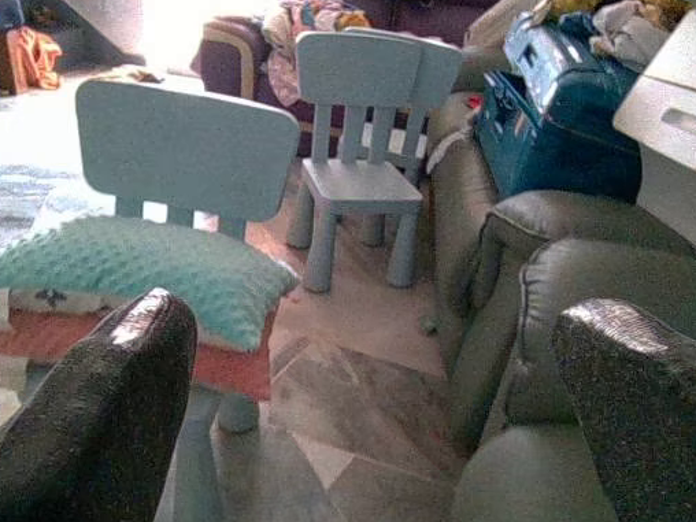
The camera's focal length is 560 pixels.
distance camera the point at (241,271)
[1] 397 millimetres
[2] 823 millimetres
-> [2]
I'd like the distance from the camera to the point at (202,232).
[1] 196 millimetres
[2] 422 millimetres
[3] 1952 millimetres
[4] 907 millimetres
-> [4]
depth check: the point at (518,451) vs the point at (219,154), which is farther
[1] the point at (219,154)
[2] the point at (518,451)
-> [1]
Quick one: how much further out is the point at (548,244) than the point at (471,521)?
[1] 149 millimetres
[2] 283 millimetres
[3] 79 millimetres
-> [1]
